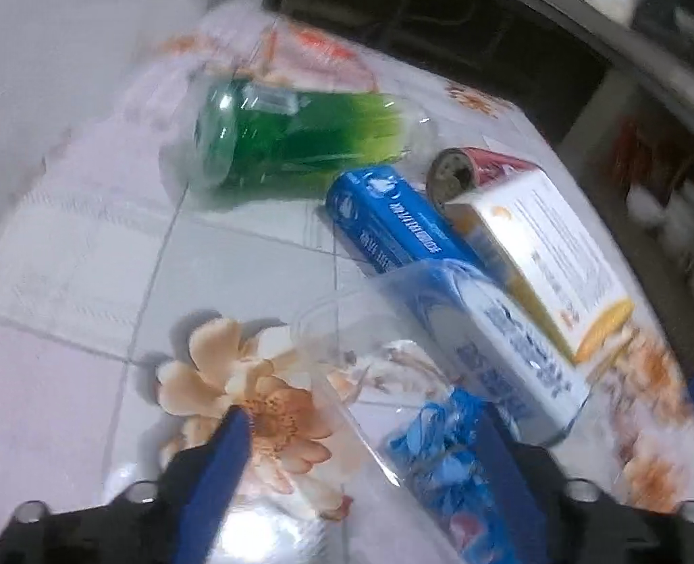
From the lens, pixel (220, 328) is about 0.191 m away.
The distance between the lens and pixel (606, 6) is 0.901 m.
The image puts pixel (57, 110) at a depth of 0.223 m.
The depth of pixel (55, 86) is 0.211 m.
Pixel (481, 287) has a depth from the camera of 0.227 m.
